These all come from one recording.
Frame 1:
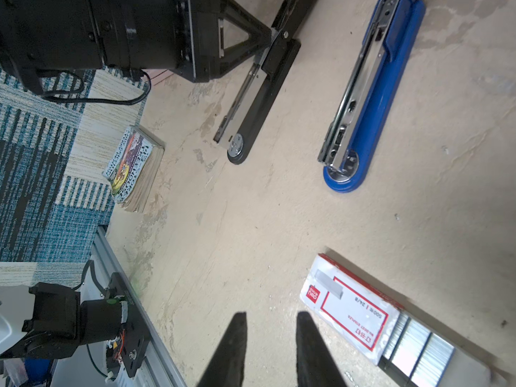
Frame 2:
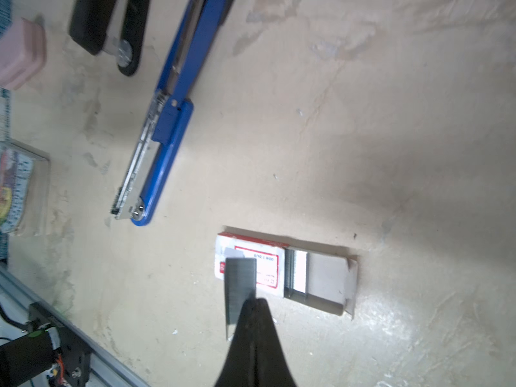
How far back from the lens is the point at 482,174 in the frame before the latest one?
5.5 in

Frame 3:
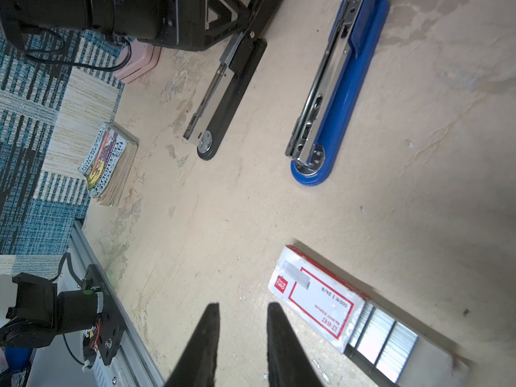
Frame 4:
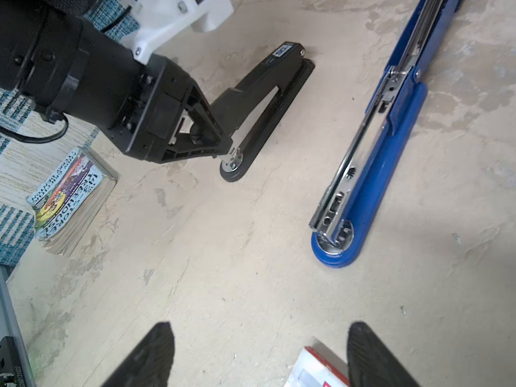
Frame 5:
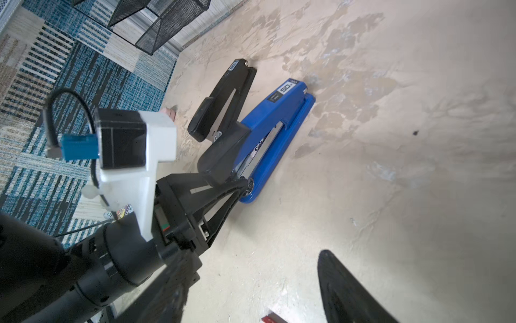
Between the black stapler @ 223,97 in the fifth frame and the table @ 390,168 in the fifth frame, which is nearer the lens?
the table

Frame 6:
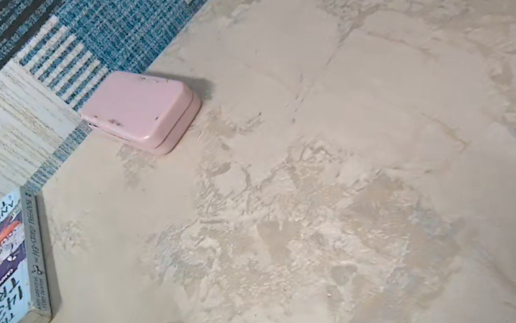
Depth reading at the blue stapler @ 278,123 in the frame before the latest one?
8.4 in

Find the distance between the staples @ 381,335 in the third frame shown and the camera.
6.2 in

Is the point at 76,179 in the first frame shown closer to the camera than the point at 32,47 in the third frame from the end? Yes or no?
no

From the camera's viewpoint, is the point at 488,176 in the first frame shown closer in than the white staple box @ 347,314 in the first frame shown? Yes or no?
yes

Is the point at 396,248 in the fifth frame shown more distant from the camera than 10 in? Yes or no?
no

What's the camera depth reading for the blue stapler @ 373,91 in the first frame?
7.5 in

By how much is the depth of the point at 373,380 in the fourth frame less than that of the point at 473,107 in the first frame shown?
2.9 in

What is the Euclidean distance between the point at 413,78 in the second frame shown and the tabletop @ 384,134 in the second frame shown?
1.4 in

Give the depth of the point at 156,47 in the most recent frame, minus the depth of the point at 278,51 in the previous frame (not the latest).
12.0 in

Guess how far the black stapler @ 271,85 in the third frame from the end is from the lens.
11.1 in

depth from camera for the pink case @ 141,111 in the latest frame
15.7 in

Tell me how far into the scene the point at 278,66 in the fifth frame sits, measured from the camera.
11.2 in

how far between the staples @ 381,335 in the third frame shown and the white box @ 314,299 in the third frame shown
1.7 in

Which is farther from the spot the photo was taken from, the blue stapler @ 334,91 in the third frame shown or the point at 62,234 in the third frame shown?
the point at 62,234 in the third frame shown

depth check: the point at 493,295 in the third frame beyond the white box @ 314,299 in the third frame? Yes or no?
no

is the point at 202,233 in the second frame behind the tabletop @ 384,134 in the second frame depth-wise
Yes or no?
yes

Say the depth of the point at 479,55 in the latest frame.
10.5 in

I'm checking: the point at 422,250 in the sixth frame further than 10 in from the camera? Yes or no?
no

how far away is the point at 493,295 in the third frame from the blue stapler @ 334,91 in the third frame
6.0 in

